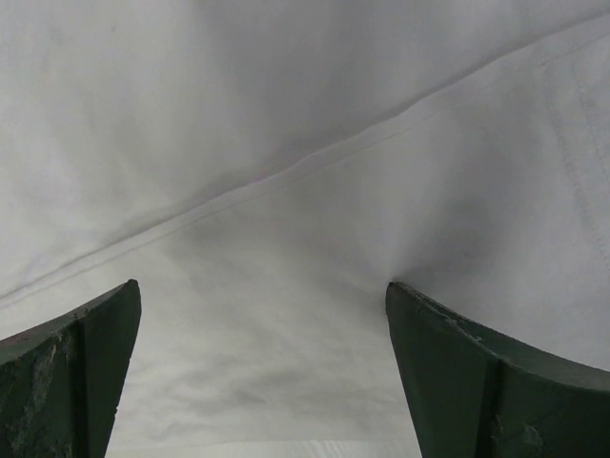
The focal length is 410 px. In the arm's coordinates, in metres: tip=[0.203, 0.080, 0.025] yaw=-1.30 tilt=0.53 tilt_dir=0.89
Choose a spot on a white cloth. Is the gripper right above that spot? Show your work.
White cloth: pixel (494, 199)
Where the gripper would land: (276, 267)
Offset right in the picture ≈ 0.071 m
Offset up in the picture ≈ 0.037 m
Picture right, in the arm's axes = (cos(yaw), sin(yaw)) = (cos(-1.30), sin(-1.30)) = (0.267, -0.964)
Picture up, in the arm's axes = (-sin(yaw), cos(yaw)) = (0.964, 0.267)
Move = offset right × picture right + offset up × picture up = 0.071 × (0.267, -0.964) + 0.037 × (0.964, 0.267) = (0.055, -0.059) m
Goal = tip + move = (0.203, 0.080) + (0.055, -0.059) = (0.258, 0.021) m
Distance to move = √(0.055² + (-0.059)²) = 0.081 m
Lined up (within 0.02 m)? 0.081 ≥ 0.02, so no
